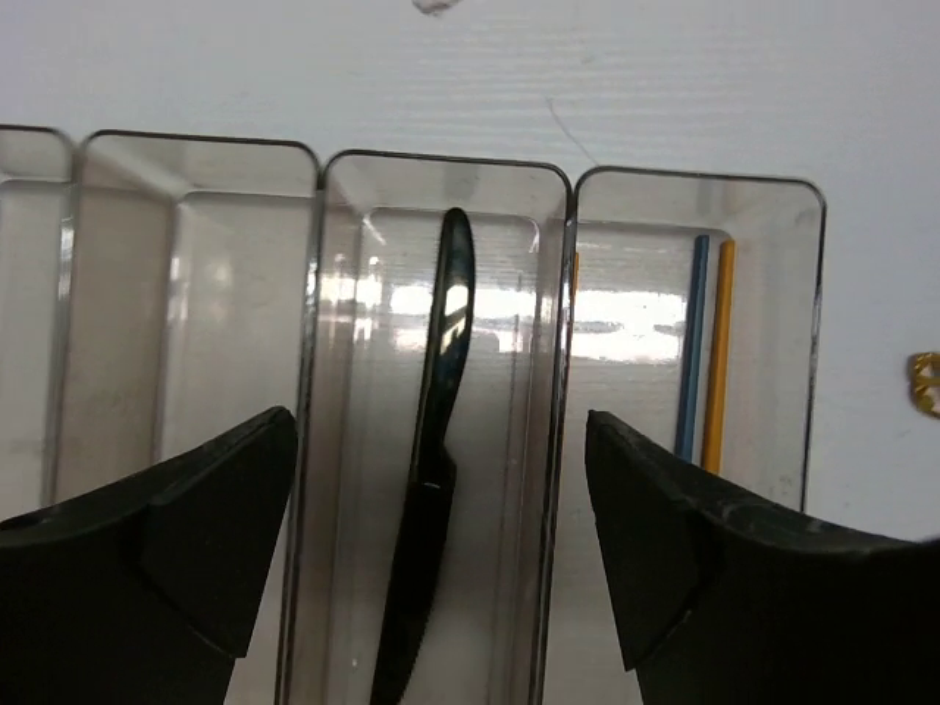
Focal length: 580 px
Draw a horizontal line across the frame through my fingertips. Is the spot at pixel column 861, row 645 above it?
Nope
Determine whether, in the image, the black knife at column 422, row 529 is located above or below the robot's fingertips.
Below
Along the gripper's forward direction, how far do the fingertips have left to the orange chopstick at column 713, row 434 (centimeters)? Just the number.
4.3
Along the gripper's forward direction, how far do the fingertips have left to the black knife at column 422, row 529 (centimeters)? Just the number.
1.2
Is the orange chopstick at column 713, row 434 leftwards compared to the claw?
Nope
